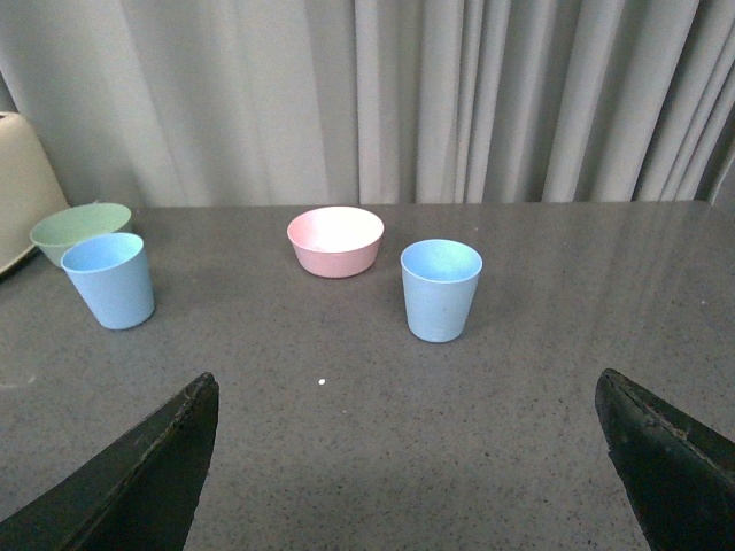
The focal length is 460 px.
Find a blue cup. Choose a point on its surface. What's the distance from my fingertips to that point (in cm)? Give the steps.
Where the fingertips would meet: at (403, 383), depth ≈ 10.0 cm
Blue cup: at (442, 269), depth ≈ 47.9 cm
Ahead = object depth - fingertip depth = 47.9 - 10.0 = 37.9 cm
Right of the fingertips ≈ 7.0 cm
Down from the fingertips ≈ -3.5 cm
Total distance = sqrt(ahead^2 + right^2 + down^2) = sqrt(37.9^2 + 7.0^2 + (-3.5)^2) = 38.7 cm
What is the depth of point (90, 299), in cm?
45.0
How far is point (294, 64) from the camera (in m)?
0.616
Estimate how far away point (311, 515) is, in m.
0.312
